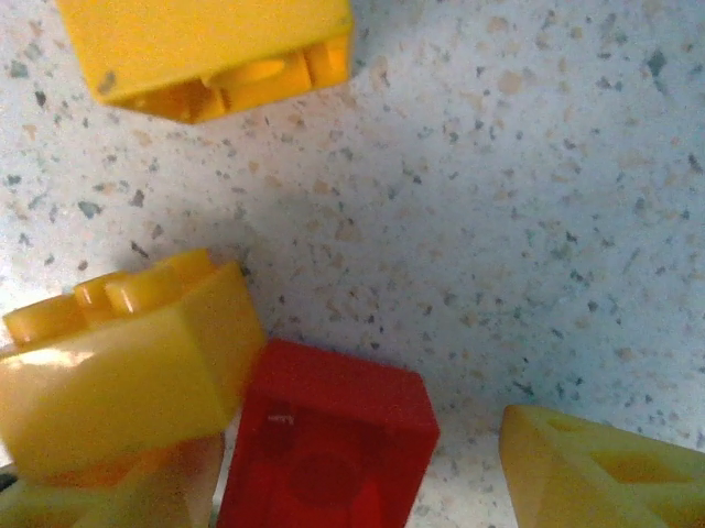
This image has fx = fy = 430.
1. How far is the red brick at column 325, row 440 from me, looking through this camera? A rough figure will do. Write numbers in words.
Seventy-one millimetres.
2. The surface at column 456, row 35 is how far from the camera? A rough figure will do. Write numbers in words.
Seventy-seven millimetres.
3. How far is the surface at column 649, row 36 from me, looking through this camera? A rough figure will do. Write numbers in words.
Seventy-eight millimetres.
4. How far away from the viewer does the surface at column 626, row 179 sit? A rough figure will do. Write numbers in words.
Eighty-four millimetres.
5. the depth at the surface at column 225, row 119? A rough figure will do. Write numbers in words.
Eighty millimetres.
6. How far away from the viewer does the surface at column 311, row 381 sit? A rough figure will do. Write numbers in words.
Seventy-six millimetres.
